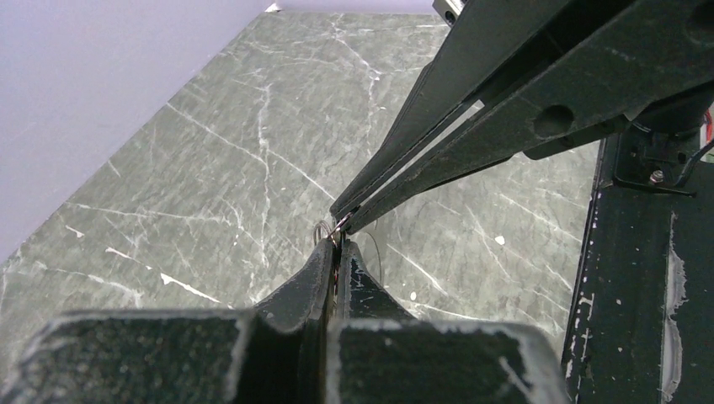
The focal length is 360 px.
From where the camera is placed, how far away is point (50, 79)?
1.721ft

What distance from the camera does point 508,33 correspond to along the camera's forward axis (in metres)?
0.086

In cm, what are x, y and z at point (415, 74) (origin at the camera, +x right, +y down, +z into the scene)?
(9.2, -20.0, 56.0)

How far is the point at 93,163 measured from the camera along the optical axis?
1.971 feet

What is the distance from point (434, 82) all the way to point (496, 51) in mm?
18

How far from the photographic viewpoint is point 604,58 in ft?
0.251

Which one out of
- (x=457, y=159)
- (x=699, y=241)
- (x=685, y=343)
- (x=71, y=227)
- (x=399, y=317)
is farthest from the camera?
(x=71, y=227)

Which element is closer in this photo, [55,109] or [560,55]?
[560,55]

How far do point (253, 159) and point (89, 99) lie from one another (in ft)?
0.982

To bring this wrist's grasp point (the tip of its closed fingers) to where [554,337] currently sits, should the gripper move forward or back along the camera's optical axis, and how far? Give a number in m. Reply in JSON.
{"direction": "forward", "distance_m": 0.158}

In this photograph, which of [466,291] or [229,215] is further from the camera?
[229,215]

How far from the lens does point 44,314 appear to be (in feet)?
1.466

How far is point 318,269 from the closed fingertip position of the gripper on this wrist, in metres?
0.042

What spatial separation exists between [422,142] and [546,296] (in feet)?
0.938

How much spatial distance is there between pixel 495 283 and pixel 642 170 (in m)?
0.196

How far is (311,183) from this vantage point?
0.476 meters

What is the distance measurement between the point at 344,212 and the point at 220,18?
773mm

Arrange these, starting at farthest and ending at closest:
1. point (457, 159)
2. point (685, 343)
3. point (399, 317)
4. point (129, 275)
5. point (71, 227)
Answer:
1. point (71, 227)
2. point (129, 275)
3. point (685, 343)
4. point (457, 159)
5. point (399, 317)

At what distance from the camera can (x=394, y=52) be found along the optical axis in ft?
1.993

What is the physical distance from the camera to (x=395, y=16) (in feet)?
2.224

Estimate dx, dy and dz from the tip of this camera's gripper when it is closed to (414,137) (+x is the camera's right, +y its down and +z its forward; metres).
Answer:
(0.024, -0.038, -0.040)

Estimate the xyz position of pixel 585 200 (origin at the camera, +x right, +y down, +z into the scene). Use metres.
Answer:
(0.238, -0.004, 0.374)

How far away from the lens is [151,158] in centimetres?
58.7

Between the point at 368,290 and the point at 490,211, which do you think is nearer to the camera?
the point at 368,290

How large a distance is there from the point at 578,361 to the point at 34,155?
2.376ft

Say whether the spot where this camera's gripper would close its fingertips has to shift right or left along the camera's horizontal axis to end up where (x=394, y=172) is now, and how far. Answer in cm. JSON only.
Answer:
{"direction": "right", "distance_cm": 1.8}

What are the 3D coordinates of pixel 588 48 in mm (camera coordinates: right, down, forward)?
(50, -34, 77)
